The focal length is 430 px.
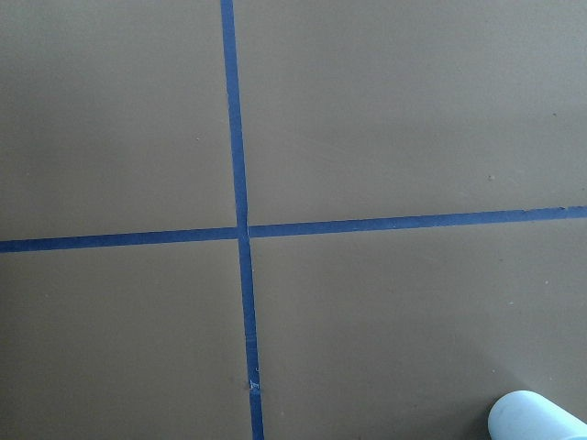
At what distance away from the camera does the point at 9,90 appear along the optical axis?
1.121 ft

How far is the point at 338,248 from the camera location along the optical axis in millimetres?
355

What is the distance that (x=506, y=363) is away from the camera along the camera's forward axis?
364 mm

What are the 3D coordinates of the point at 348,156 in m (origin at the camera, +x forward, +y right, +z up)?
(0.348, 0.045, 0.054)

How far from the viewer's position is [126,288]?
0.36 meters

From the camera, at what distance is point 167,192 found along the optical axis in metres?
0.35

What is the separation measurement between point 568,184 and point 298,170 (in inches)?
8.75

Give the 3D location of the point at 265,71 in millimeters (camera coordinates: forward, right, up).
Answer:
(341, -23, 121)

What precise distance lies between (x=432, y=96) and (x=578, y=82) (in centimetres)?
11.9

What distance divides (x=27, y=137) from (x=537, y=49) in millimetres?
417

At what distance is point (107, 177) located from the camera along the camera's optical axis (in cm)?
34.8

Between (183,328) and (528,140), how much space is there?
1.064 ft

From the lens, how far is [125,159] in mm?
347

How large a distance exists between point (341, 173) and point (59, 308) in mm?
261

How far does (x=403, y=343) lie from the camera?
362 mm

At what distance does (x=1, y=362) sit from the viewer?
36.1 centimetres

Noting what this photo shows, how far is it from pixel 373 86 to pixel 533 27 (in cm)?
13.5

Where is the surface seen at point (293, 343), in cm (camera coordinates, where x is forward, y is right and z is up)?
(36.1, -0.1, -10.2)
